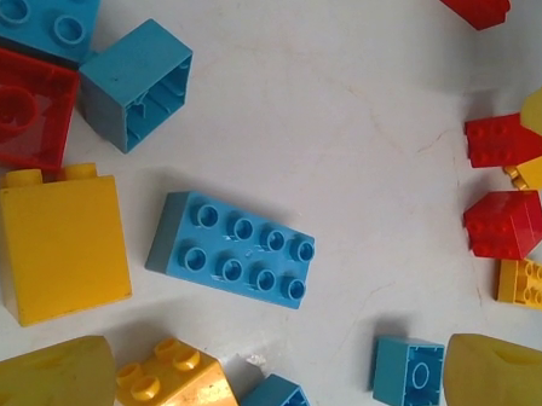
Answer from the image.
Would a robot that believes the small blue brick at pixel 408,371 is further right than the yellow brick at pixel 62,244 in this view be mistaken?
No

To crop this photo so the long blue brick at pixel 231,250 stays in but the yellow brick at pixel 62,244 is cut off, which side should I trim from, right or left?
Left

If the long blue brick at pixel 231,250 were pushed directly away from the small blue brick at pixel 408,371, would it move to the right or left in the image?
Left

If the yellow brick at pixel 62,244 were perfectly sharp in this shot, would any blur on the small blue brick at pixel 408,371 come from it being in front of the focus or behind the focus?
Behind the focus

